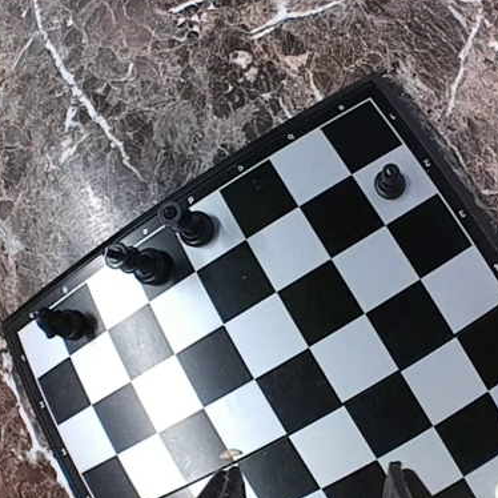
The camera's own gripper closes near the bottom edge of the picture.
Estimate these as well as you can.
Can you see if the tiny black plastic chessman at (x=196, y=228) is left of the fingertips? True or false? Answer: True.
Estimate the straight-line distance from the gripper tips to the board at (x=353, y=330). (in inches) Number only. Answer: 5.0
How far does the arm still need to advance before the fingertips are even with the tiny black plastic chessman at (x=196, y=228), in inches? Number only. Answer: 5.8
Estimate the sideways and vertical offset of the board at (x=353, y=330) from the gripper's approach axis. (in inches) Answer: 0.7 right and 1.5 down
